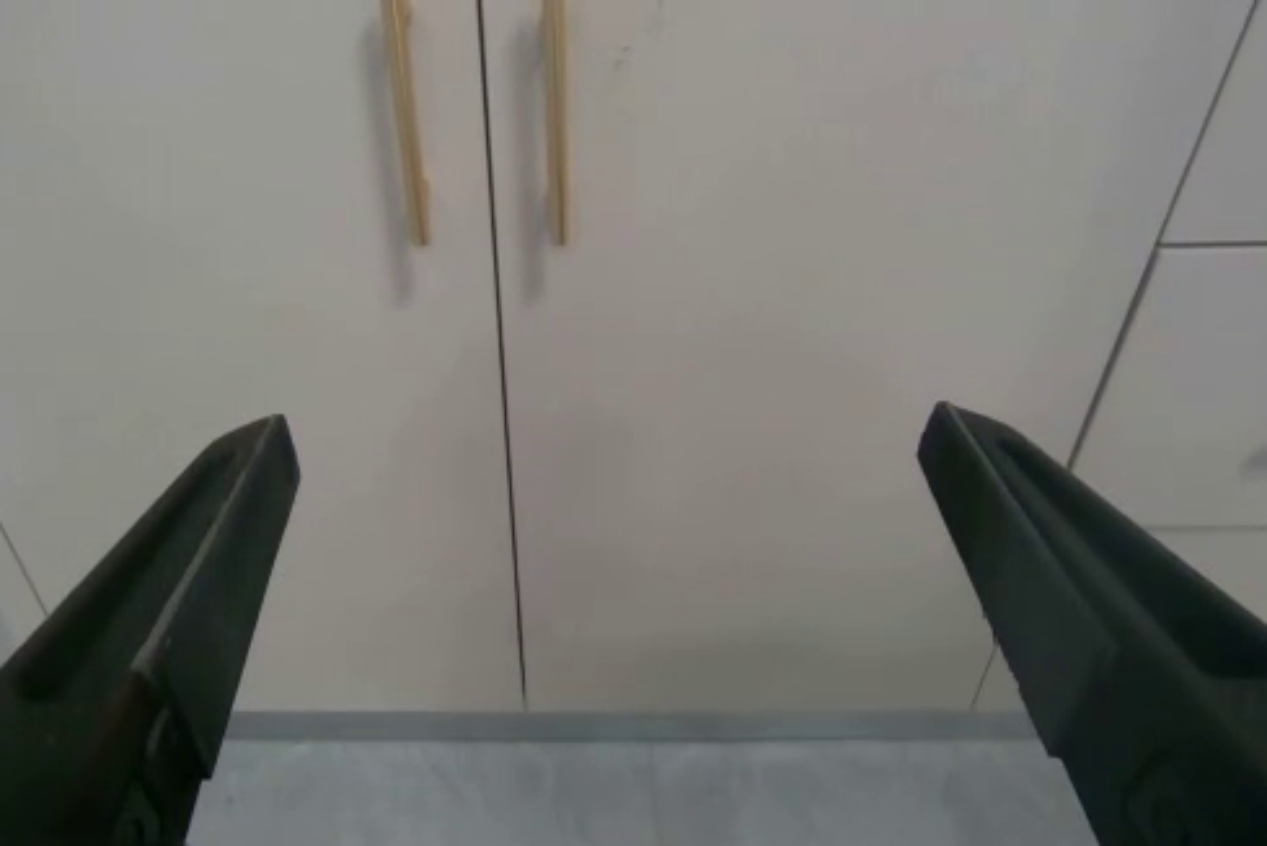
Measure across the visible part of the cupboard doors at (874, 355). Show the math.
Actual size ≈ 35.5 cm
Endpoints: (510, 355), (1105, 355)
Apparent size = 1105 − 510 = 595 px
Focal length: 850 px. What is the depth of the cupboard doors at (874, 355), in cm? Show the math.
Depth = focal length × actual size / apparent size = 850 × 35.5 / 595 = 50.7 cm
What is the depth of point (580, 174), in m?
0.439
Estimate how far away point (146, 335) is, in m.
0.496
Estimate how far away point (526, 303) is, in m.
0.483
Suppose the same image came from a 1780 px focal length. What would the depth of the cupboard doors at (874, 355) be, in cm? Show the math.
Depth = focal length × actual size / apparent size = 1780 × 35.5 / 595 = 106.2 cm
